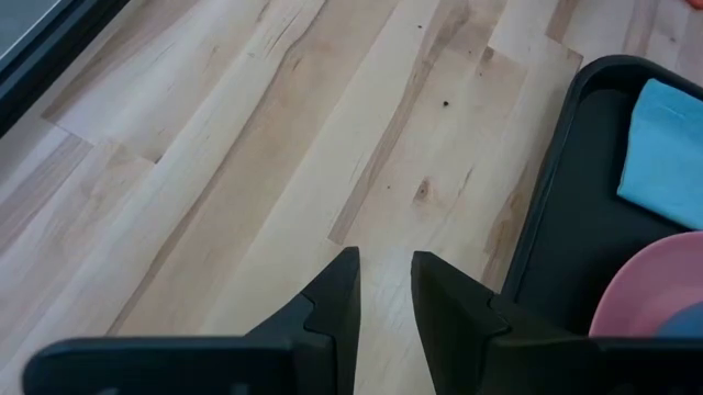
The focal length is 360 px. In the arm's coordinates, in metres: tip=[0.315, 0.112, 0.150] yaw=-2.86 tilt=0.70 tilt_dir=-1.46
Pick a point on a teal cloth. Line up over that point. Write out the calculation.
Teal cloth: pixel (662, 173)
Spot straight below the gripper: (342, 299)
Error right in the image ≈ 0.273 m
Error up in the image ≈ 0.102 m
Image right, in the arm's axes = (cos(yaw), sin(yaw)) = (cos(-2.86), sin(-2.86)) = (-0.961, -0.278)
Image up, in the arm's axes = (-sin(yaw), cos(yaw)) = (0.278, -0.961)
Move = error right * image right + error up * image up = 0.273 * (-0.961, -0.278) + 0.102 * (0.278, -0.961) = (-0.234, -0.174) m
New position = tip + move = (0.315, 0.112) + (-0.234, -0.174) = (0.081, -0.062) m
Length of the move = sqrt((-0.234)^2 + (-0.174)^2) = 0.292 m
Already lined up (within 0.02 m)? 0.292 >= 0.02, so no
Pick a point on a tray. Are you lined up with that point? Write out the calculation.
Tray: pixel (587, 229)
Spot straight below the gripper: (342, 299)
Error right in the image ≈ 0.200 m
Error up in the image ≈ 0.054 m
Image right, in the arm's axes = (cos(yaw), sin(yaw)) = (cos(-2.86), sin(-2.86)) = (-0.961, -0.278)
Image up, in the arm's axes = (-sin(yaw), cos(yaw)) = (0.278, -0.961)
Move = error right * image right + error up * image up = 0.200 * (-0.961, -0.278) + 0.054 * (0.278, -0.961) = (-0.177, -0.107) m
New position = tip + move = (0.315, 0.112) + (-0.177, -0.107) = (0.138, 0.005) m
Length of the move = sqrt((-0.177)^2 + (-0.107)^2) = 0.207 m
Lined up (within 0.02 m)? 0.207 >= 0.02, so no
